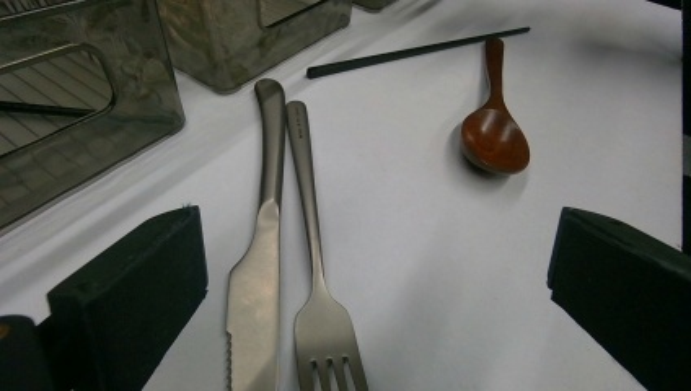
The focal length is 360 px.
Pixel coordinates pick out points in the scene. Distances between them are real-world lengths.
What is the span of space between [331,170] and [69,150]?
4.85 inches

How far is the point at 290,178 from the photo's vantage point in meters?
0.191

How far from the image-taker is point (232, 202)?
177mm

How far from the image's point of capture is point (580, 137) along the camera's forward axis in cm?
24.5

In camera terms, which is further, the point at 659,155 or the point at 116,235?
the point at 659,155

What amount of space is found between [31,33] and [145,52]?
0.043m

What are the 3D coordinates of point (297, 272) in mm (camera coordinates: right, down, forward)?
(-21, 34, 157)

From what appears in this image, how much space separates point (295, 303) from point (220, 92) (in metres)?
0.150

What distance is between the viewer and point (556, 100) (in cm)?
27.1

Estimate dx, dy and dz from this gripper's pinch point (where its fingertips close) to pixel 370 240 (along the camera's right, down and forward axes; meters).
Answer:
(0.003, 0.014, 0.059)

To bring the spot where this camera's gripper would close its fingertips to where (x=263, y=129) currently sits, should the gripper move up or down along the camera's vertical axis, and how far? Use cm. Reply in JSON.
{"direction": "up", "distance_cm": 4.6}

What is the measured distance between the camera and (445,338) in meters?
0.146

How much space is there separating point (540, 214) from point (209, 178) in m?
0.180

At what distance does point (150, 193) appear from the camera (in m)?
0.175

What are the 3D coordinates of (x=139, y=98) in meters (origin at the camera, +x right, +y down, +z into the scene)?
(-0.101, -0.048, 0.173)

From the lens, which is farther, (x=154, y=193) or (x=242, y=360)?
(x=154, y=193)

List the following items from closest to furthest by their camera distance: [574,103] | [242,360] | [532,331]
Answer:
[242,360], [532,331], [574,103]

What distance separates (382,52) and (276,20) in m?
0.094

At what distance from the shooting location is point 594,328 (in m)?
0.071

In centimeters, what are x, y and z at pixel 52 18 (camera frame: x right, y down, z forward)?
(-10.7, -6.5, 12.9)

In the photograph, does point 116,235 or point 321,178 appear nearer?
point 116,235

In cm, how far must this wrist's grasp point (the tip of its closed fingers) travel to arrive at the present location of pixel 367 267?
5.5

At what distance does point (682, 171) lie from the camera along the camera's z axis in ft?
0.766

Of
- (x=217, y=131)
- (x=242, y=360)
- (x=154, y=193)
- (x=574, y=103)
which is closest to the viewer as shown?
(x=242, y=360)

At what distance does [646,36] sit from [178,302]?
492 millimetres

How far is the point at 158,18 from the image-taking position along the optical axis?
0.530ft

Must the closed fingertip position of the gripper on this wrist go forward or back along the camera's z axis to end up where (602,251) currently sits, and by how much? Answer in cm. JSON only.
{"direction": "back", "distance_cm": 4.5}
